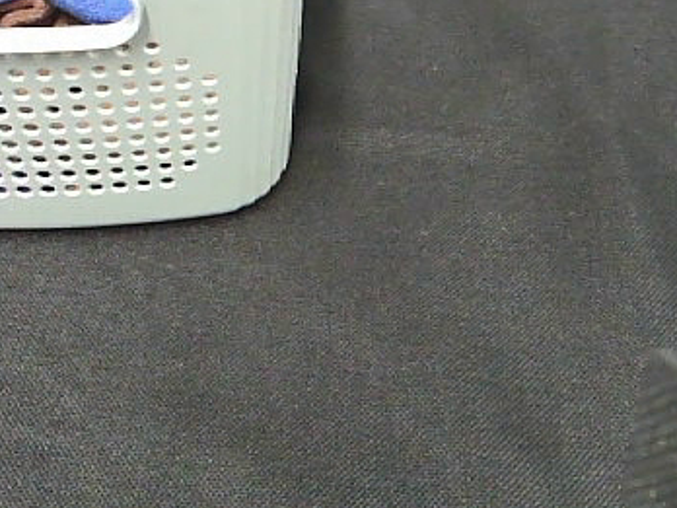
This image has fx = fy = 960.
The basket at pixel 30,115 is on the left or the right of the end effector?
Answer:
Left
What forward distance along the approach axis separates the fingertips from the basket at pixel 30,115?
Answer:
0.254 m
